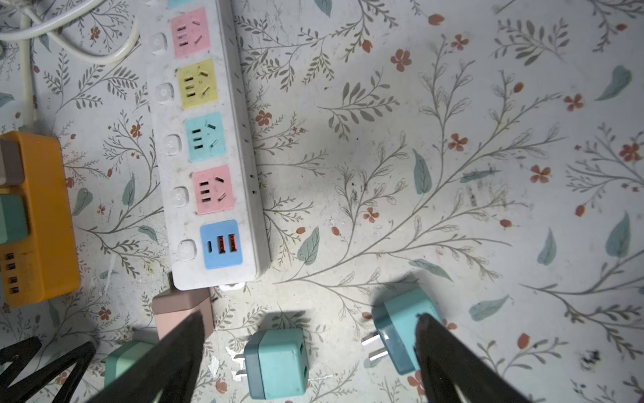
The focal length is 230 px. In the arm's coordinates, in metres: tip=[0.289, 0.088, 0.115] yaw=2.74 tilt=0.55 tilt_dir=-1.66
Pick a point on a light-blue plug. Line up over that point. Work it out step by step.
Light-blue plug: at (397, 328)
Going straight down, the gripper lands at: (329, 264)
Error right in the picture ≈ 0.051 m
Error up in the picture ≈ -0.035 m
Picture right, in the arm's axes = (cos(yaw), sin(yaw)) = (cos(2.74), sin(2.74)) = (-0.920, 0.391)
Picture up, in the arm's axes = (-sin(yaw), cos(yaw)) = (-0.391, -0.920)
Move = error right * picture right + error up * picture up = 0.051 * (-0.920, 0.391) + (-0.035) * (-0.391, -0.920) = (-0.033, 0.052) m
Target = tip + move = (0.289, 0.088) + (-0.033, 0.052) = (0.256, 0.140) m
Length of the move = sqrt((-0.033)^2 + 0.052^2) = 0.062 m
Lined up before moving (within 0.02 m)? 0.062 >= 0.02, so no
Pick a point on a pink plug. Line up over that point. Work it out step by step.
Pink plug: at (181, 308)
Going straight down, the gripper lands at: (329, 264)
Error right in the picture ≈ -0.123 m
Error up in the picture ≈ -0.034 m
Picture right, in the arm's axes = (cos(yaw), sin(yaw)) = (cos(2.74), sin(2.74)) = (-0.920, 0.391)
Picture up, in the arm's axes = (-sin(yaw), cos(yaw)) = (-0.391, -0.920)
Move = error right * picture right + error up * picture up = -0.123 * (-0.920, 0.391) + (-0.034) * (-0.391, -0.920) = (0.126, -0.017) m
Target = tip + move = (0.289, 0.088) + (0.126, -0.017) = (0.415, 0.071) m
Length of the move = sqrt(0.126^2 + (-0.017)^2) = 0.127 m
Lined up before moving (within 0.02 m)? 0.127 >= 0.02, so no
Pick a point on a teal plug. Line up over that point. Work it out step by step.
Teal plug: at (277, 362)
Going straight down, the gripper lands at: (329, 264)
Error right in the picture ≈ -0.039 m
Error up in the picture ≈ -0.067 m
Picture right, in the arm's axes = (cos(yaw), sin(yaw)) = (cos(2.74), sin(2.74)) = (-0.920, 0.391)
Picture up, in the arm's axes = (-sin(yaw), cos(yaw)) = (-0.391, -0.920)
Move = error right * picture right + error up * picture up = -0.039 * (-0.920, 0.391) + (-0.067) * (-0.391, -0.920) = (0.062, 0.046) m
Target = tip + move = (0.289, 0.088) + (0.062, 0.046) = (0.351, 0.134) m
Length of the move = sqrt(0.062^2 + 0.046^2) = 0.077 m
Lined up before moving (within 0.02 m)? 0.077 >= 0.02, so no
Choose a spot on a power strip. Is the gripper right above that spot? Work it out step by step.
Power strip: at (209, 150)
Going straight down, the gripper lands at: (329, 264)
Error right in the picture ≈ -0.096 m
Error up in the picture ≈ 0.090 m
Picture right, in the arm's axes = (cos(yaw), sin(yaw)) = (cos(2.74), sin(2.74)) = (-0.920, 0.391)
Picture up, in the arm's axes = (-sin(yaw), cos(yaw)) = (-0.391, -0.920)
Move = error right * picture right + error up * picture up = -0.096 * (-0.920, 0.391) + 0.090 * (-0.391, -0.920) = (0.053, -0.120) m
Target = tip + move = (0.289, 0.088) + (0.053, -0.120) = (0.342, -0.032) m
Length of the move = sqrt(0.053^2 + (-0.120)^2) = 0.131 m
Lined up (within 0.02 m)? 0.131 >= 0.02, so no
